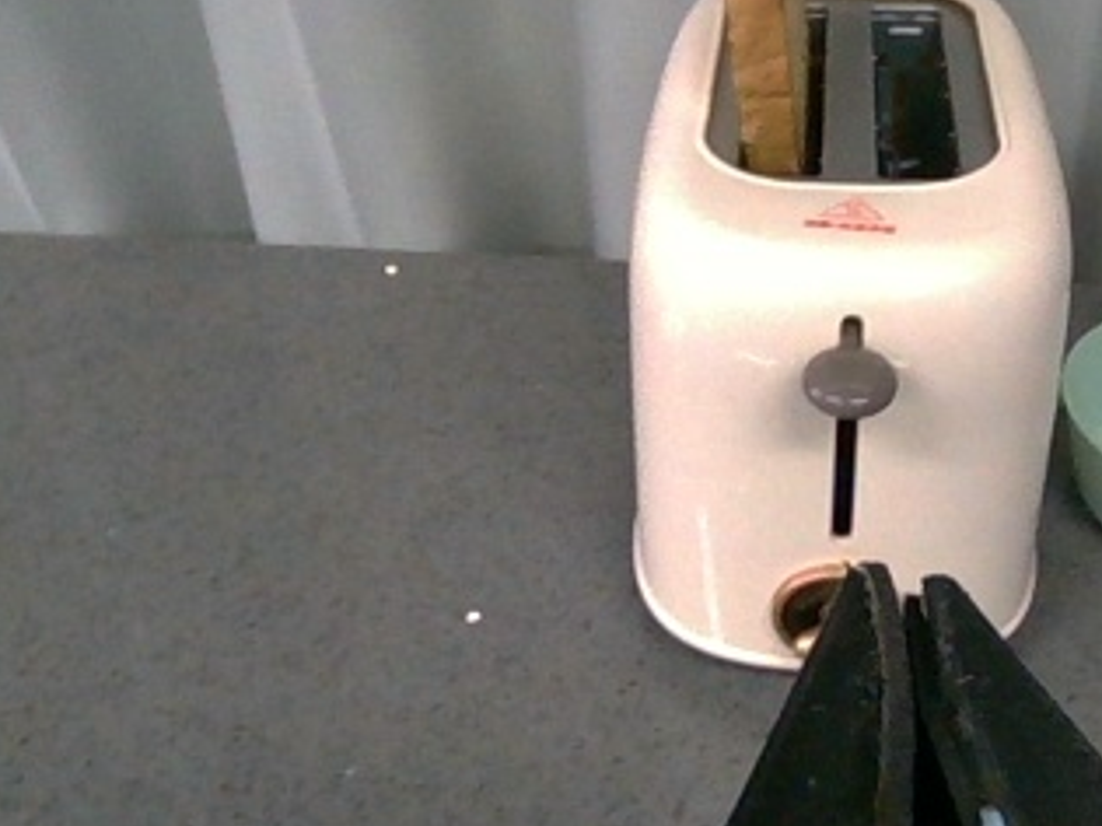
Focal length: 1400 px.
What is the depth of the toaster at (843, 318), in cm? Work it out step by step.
True size ≈ 12.0 cm
Endpoints: (631, 318), (1065, 318)
Size in pixels = 1065 - 631 = 434 px
Distance from the camera = focal length · true size / size in pixels = 1400 · 12.0 / 434 = 38.7 cm
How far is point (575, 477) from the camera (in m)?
0.544
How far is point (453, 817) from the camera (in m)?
0.411
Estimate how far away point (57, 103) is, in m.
0.654
